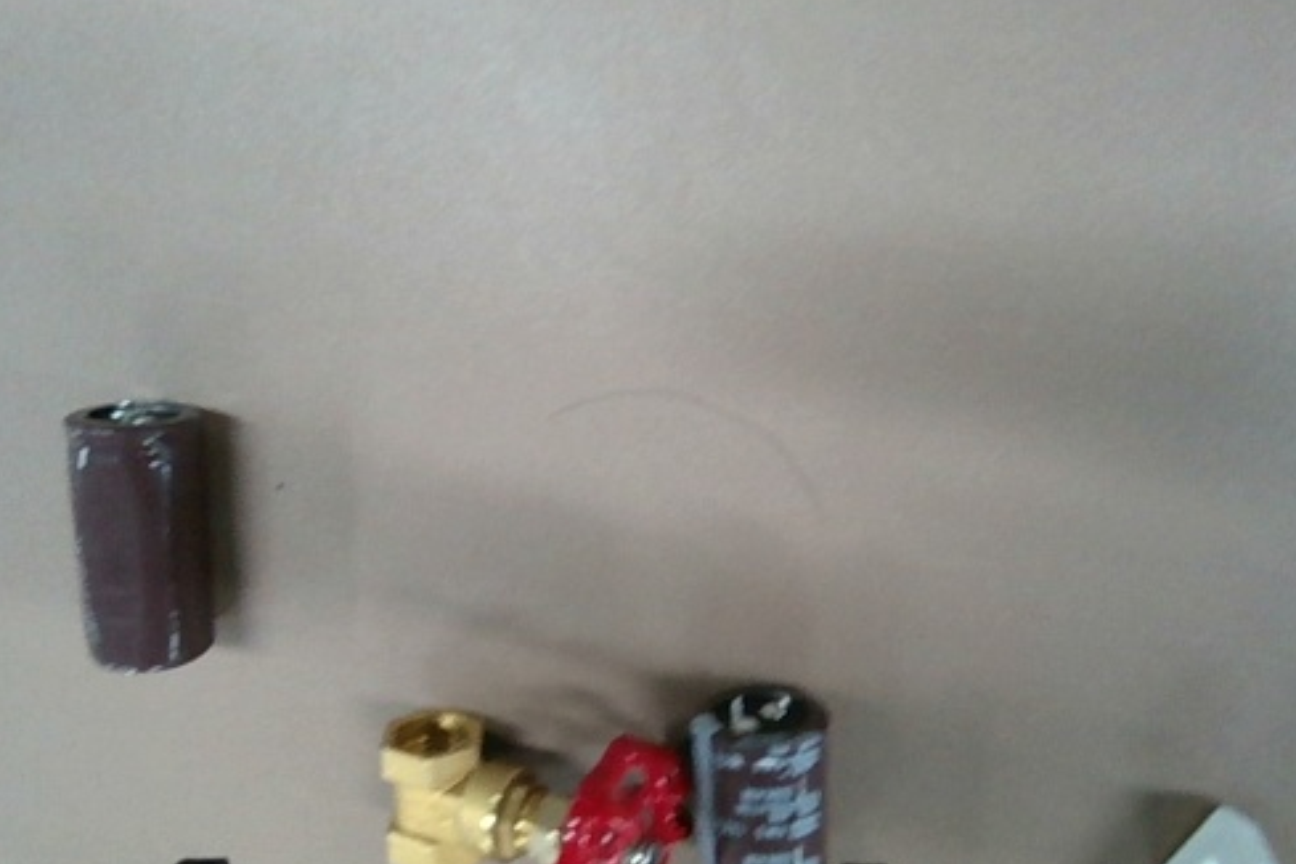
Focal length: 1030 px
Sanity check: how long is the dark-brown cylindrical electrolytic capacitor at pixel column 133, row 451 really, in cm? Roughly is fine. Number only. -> 7
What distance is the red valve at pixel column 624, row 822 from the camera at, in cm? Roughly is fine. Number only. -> 22
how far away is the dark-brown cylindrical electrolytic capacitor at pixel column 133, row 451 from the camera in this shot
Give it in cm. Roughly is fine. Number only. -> 24
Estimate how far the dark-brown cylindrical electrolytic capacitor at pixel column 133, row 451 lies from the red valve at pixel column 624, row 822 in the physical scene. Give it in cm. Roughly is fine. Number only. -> 14
